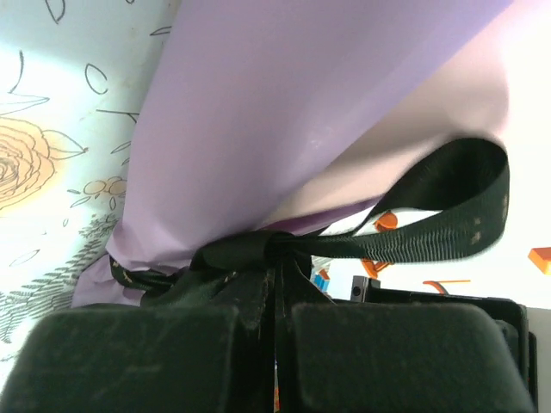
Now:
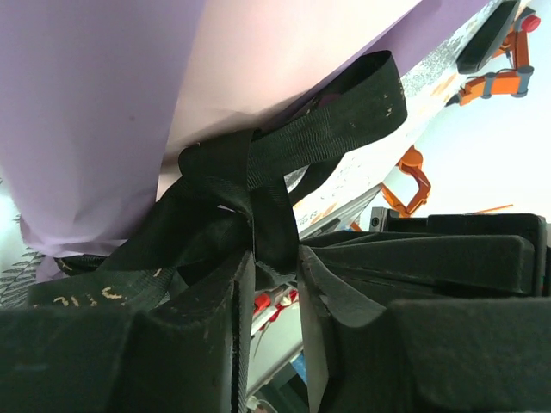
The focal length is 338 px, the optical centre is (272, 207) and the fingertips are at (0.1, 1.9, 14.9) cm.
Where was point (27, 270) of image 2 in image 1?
[63, 275]
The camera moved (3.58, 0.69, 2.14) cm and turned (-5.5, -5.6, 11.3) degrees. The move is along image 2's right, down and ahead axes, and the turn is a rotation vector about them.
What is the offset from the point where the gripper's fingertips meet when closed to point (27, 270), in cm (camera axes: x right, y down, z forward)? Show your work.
Match in image 1: (63, 275)
Lens distortion: small
Without the rotation = (63, 275) rotated by (5.5, 5.6, -11.3) degrees = (122, 273)
Disparity in x = 122 - 27 = 95 px
Pixels from centre = 122 - 272 = -150 px
Depth = (focal length * move right - pixels from centre * move ahead) / disparity = (338 * 3.58 - (-150) * 2.14) / 95 = (1210.04 - (-321)) / 95 = 1531.04 / 95 = 16.1 cm
Right of the camera: about -11.8 cm
Down from the camera: about 3.1 cm
Offset = (right, down, depth) - fingertips = (-11.8, 3.1, 16.1) - (0.1, 1.9, 14.9) = (-11.9, 1.2, 1.2) cm
Between the fingers? no
